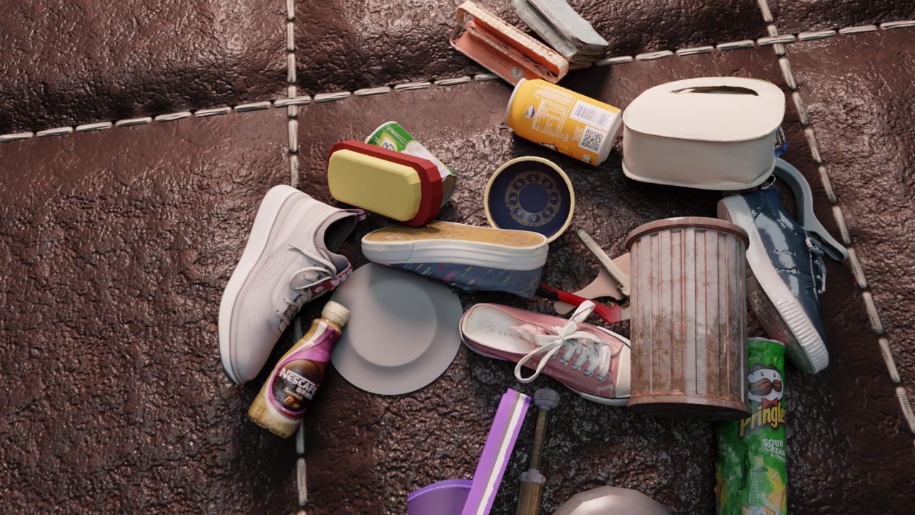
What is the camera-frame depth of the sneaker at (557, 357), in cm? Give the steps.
Edge pixels: (460, 319), (630, 365)
Actual span parallel to the image plane: about 20.4 cm
Span in the image = sqrt((630 - 460)^2 + (365 - 319)^2) = 176 px
Focal length: about 660 px
Distance = focal length * actual span / span in the image = 660 * 20.4 / 176 = 76.5 cm
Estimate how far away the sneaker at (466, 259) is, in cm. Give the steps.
Edge pixels: (360, 242), (544, 265)
Actual span parallel to the image plane: about 23.1 cm
Span in the image = sqrt((544 - 360)^2 + (265 - 242)^2) = 185 px
Distance = focal length * actual span / span in the image = 660 * 23.1 / 185 = 82.4 cm
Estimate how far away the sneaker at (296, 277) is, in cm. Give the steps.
Edge pixels: (321, 201), (244, 383)
Actual span parallel to the image plane: about 24.1 cm
Span in the image = sqrt((321 - 244)^2 + (383 - 201)^2) = 198 px
Distance = focal length * actual span / span in the image = 660 * 24.1 / 198 = 80.3 cm
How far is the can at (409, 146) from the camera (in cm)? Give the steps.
Edge pixels: (376, 128), (453, 193)
Actual span parallel to the image plane: about 13.3 cm
Span in the image = sqrt((453 - 376)^2 + (193 - 128)^2) = 101 px
Distance = focal length * actual span / span in the image = 660 * 13.3 / 101 = 86.9 cm
